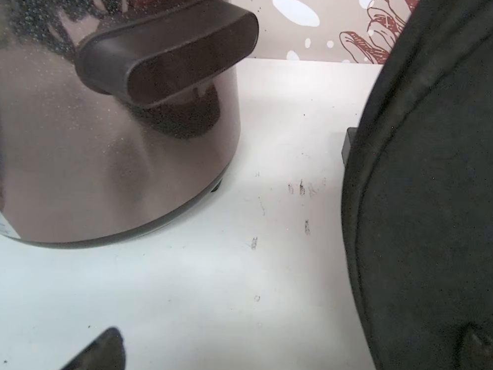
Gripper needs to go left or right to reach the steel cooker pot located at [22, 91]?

Left

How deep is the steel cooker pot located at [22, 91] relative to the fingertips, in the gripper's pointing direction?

0.068 metres

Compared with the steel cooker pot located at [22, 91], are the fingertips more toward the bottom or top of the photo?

Bottom

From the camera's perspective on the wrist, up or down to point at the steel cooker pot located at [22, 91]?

Up

